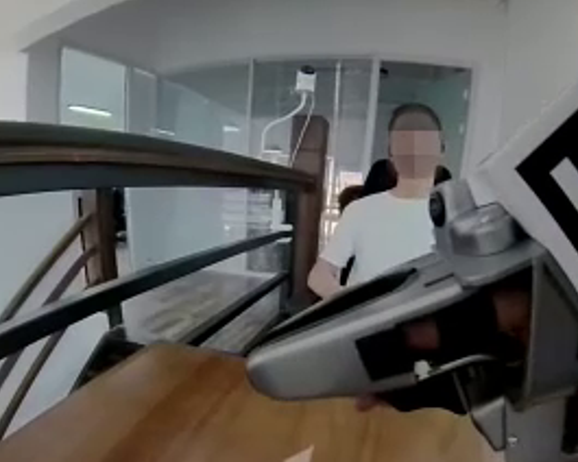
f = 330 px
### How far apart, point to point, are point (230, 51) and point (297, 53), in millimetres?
721

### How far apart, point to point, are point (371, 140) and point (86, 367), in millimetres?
3175

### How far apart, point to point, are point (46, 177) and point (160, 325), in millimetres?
2232

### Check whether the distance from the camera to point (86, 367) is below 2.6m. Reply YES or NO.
YES

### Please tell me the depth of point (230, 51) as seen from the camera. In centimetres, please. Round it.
350

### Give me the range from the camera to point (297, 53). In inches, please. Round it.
132

